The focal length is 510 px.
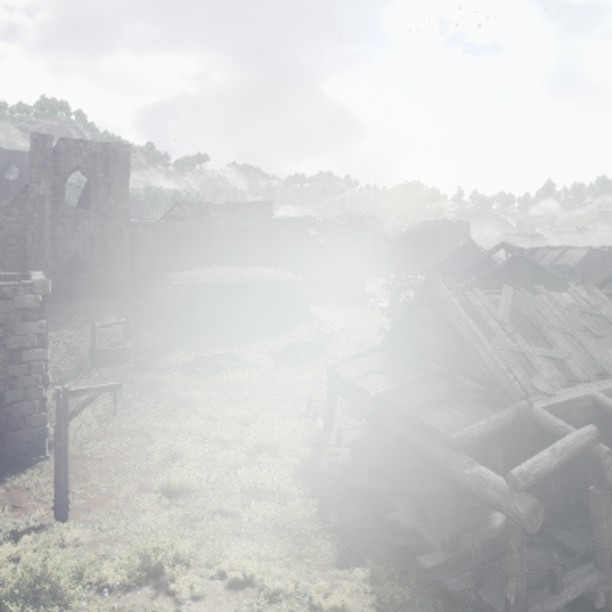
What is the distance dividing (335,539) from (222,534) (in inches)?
117

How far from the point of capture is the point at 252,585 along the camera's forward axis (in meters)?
12.4

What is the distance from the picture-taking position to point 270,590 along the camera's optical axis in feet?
39.8

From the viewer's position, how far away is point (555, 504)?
44.8ft

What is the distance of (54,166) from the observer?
118 feet

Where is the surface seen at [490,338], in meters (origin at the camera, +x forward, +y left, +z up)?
(15.75, -5.86, -1.00)

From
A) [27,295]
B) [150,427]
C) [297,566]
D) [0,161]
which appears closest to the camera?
[297,566]

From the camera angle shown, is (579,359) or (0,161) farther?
(0,161)

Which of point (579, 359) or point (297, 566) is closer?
point (297, 566)

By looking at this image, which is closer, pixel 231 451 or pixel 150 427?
pixel 231 451

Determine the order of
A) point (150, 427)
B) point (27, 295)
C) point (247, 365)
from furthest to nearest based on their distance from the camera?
point (247, 365), point (150, 427), point (27, 295)

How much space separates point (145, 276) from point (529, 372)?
30.9 meters

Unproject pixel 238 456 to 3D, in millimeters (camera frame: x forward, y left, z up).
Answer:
(19133, 2131, -5001)

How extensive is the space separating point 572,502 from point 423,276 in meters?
30.3

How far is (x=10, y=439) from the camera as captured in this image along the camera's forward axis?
1818 cm

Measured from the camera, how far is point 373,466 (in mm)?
17134

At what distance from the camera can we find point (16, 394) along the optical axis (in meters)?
18.1

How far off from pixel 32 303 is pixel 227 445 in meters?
8.25

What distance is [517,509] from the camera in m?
10.7

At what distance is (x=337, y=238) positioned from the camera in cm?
7200

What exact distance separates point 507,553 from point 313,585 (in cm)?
421

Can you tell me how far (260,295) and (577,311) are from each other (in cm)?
2134

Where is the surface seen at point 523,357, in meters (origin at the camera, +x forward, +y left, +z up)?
(15.25, -6.72, -1.56)
